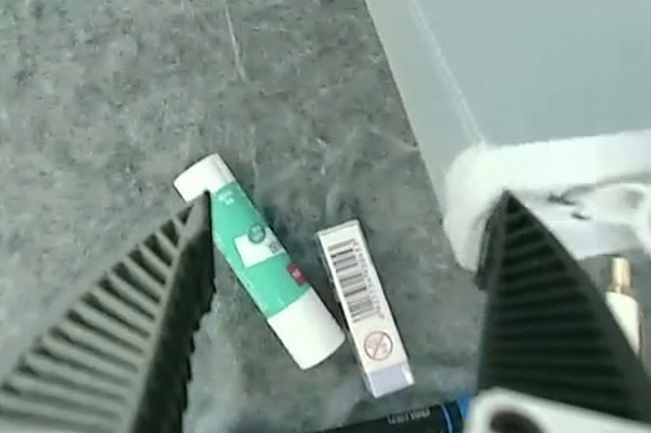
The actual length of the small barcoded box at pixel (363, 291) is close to 2.4 in.
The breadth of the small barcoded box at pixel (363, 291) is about 0.6 in.
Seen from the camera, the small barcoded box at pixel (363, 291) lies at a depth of 9.5 in.
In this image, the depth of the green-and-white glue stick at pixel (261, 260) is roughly 9.3 in.
